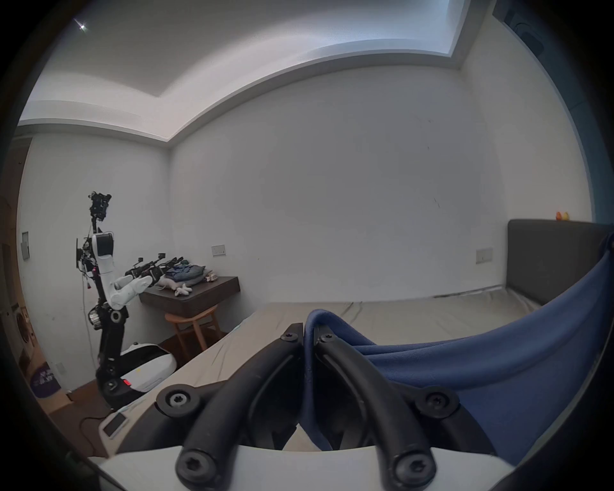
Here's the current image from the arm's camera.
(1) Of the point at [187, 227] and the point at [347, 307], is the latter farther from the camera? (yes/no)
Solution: no
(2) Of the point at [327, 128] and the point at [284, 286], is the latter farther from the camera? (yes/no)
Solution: yes
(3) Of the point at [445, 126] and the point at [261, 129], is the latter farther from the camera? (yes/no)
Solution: yes
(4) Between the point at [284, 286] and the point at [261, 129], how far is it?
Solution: 1.28 meters
